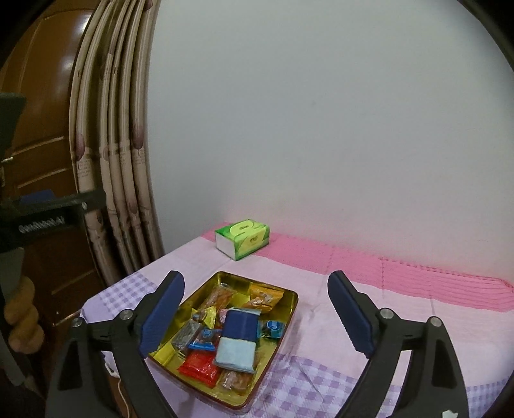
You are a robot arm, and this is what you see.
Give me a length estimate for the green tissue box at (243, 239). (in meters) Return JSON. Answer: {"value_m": 0.16}
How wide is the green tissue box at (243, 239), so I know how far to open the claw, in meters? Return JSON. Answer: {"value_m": 0.11}
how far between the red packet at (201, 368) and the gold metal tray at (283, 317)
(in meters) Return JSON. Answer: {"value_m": 0.18}
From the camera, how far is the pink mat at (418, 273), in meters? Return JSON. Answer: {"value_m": 0.41}
